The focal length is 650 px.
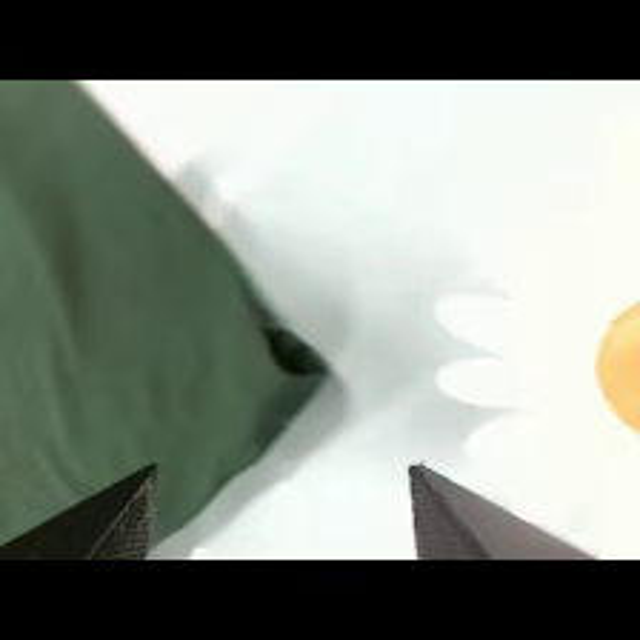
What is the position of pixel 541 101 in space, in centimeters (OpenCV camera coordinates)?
(6.4, -6.2, 15.9)

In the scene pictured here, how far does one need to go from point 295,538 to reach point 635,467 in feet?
0.420

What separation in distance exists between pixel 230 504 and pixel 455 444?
0.108m

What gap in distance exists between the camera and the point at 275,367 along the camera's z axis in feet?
0.724

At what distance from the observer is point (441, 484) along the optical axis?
178mm

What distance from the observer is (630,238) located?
0.515ft

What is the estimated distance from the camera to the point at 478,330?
18.6 centimetres

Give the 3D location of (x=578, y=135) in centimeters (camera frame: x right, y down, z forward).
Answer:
(7.2, -5.2, 15.7)

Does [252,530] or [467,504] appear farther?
[252,530]

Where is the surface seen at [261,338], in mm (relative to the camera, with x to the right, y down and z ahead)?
(-6, -6, 221)

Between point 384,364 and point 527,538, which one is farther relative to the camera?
point 384,364

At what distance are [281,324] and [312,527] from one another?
81 mm

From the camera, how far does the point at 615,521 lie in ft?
0.597

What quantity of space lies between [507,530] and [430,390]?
0.063 m

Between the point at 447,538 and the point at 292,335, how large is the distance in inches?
3.32

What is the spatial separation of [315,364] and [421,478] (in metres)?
0.053

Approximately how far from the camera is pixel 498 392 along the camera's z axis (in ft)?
0.621

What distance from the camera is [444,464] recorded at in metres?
0.208

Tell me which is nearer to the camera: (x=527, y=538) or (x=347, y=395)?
(x=527, y=538)

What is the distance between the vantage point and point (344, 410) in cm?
22.3

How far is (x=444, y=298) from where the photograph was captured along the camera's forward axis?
190 millimetres
